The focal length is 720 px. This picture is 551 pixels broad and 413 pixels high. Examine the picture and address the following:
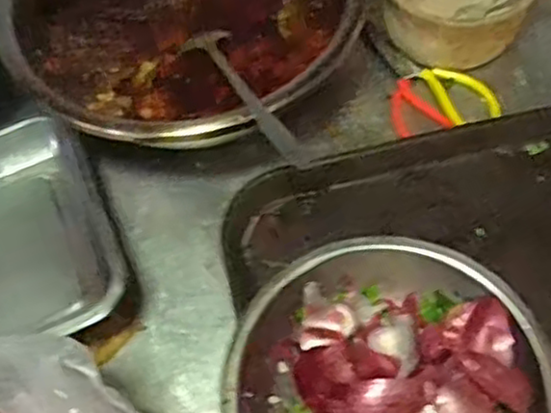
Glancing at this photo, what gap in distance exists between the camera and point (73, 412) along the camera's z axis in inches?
15.49

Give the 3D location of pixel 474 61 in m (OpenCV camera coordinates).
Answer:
(0.198, -0.145, 0.728)

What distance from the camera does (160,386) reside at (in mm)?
606

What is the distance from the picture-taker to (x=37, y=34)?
2.328 ft

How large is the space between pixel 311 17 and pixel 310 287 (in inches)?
11.15

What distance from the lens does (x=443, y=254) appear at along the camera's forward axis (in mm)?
574

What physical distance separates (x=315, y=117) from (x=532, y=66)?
243 mm

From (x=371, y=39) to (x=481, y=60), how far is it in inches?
4.46

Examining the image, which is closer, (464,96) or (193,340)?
(193,340)

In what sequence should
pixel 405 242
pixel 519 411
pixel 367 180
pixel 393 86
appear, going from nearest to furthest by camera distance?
pixel 519 411 → pixel 405 242 → pixel 367 180 → pixel 393 86

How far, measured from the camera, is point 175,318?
0.630 meters

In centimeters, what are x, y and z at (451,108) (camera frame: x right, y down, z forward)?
(17.5, -9.7, 72.5)

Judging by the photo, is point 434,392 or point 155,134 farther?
point 155,134

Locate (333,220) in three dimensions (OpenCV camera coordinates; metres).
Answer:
(0.054, 0.014, 0.670)

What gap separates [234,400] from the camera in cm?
52.7

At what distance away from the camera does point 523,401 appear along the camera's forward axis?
519 mm

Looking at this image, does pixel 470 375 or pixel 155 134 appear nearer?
pixel 470 375

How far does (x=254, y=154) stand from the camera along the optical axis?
2.253ft

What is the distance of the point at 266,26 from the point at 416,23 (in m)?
0.147

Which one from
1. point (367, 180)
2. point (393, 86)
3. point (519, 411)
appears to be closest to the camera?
point (519, 411)

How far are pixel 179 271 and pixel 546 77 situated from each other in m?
0.426

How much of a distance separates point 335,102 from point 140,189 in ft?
0.693

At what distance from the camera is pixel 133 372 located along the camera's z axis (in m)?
0.612
